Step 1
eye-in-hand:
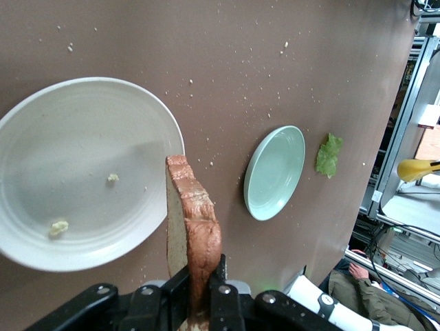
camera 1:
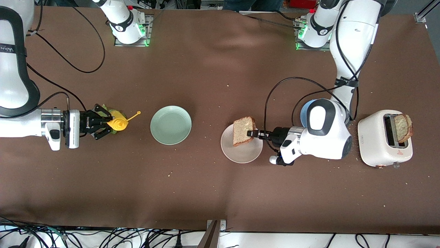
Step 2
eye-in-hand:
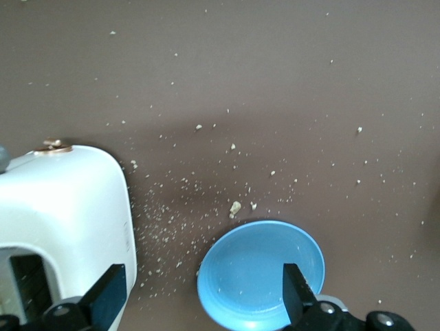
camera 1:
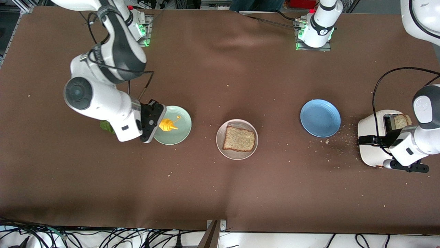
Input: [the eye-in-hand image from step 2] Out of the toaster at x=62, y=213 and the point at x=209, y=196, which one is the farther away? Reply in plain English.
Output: That would be the point at x=209, y=196.
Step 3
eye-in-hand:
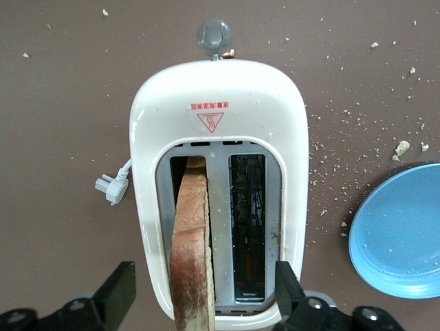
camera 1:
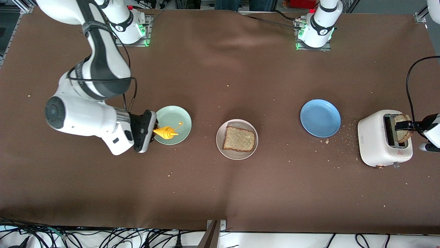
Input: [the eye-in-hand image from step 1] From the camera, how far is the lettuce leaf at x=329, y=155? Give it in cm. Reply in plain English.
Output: The lettuce leaf at x=329, y=155 sits about 76.4 cm away.
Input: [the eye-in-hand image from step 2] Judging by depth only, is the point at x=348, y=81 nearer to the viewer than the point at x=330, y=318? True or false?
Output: false
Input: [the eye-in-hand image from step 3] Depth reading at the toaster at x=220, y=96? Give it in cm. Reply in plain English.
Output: Roughly 16.6 cm.
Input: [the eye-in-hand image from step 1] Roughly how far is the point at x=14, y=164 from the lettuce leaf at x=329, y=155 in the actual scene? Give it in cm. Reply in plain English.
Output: Estimated: 72.7 cm.
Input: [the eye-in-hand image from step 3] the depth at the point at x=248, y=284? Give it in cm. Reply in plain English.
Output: 22.5 cm, roughly.
